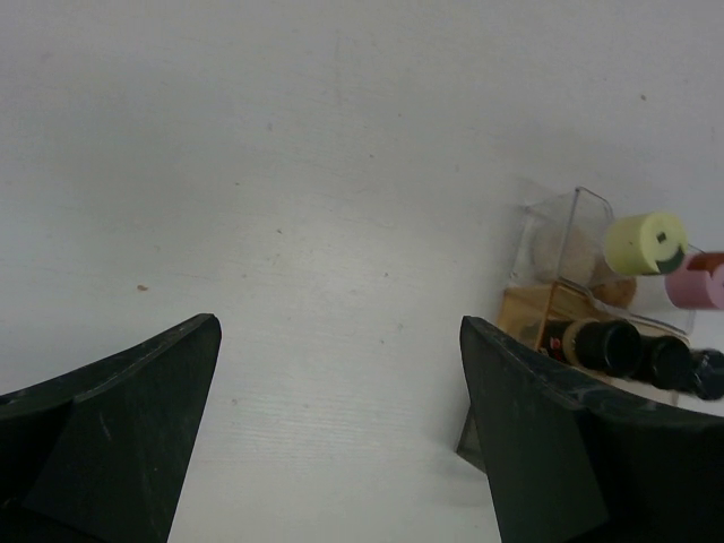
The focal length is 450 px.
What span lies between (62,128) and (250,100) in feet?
0.428

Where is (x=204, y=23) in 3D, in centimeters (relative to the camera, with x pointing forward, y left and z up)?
(33.1, 11.2, 19.0)

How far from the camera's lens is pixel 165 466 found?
11.0 cm

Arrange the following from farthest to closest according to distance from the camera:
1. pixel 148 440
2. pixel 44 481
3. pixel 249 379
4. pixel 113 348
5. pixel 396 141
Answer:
pixel 396 141 → pixel 249 379 → pixel 113 348 → pixel 148 440 → pixel 44 481

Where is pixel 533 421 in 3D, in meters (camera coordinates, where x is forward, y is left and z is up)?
(0.090, -0.037, -0.030)

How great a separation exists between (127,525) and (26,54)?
332mm

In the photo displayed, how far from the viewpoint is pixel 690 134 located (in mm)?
496

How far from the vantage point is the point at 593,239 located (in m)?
0.358

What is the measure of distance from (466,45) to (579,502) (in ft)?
1.381

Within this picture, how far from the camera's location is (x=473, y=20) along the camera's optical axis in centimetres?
40.8

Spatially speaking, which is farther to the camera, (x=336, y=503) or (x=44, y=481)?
(x=336, y=503)

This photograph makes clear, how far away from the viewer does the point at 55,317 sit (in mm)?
294

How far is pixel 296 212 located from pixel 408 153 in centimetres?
11.2

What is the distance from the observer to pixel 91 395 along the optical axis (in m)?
0.080

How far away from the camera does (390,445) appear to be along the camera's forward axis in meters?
0.366

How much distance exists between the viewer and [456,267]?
0.392 meters

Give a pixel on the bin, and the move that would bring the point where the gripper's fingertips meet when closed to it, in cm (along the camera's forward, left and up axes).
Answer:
[566,226], offset (20.6, -17.6, 5.6)

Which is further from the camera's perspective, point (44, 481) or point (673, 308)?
point (673, 308)
